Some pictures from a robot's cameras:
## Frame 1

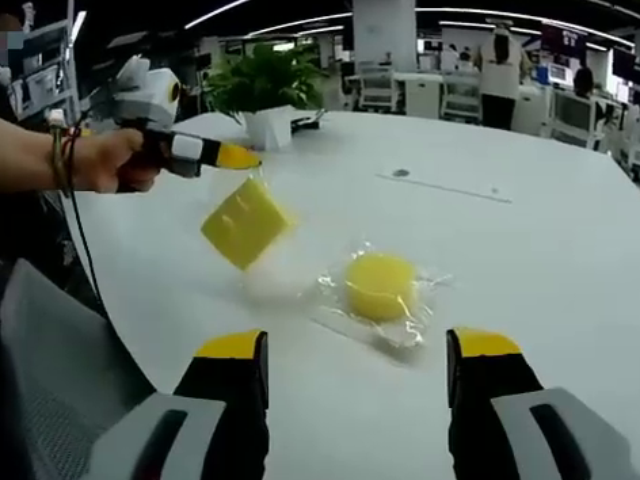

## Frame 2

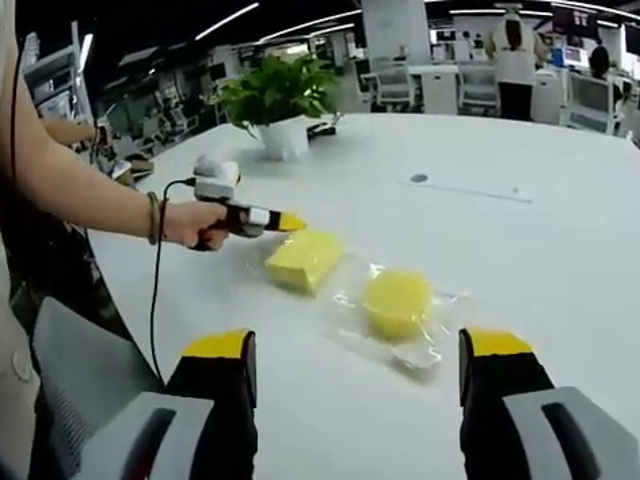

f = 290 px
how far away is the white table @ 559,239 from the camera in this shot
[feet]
1.1 ft or so.

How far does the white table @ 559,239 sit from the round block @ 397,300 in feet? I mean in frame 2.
~1.0 ft

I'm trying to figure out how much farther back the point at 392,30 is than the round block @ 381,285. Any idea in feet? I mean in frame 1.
Looks like 13.7 ft.

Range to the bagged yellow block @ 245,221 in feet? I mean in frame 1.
Approximately 1.0 ft.

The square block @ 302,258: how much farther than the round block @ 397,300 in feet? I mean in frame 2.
The square block @ 302,258 is 0.3 ft farther back.

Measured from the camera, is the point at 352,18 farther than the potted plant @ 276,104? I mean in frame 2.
Yep

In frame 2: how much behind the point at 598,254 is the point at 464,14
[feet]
My estimate is 12.7 ft.

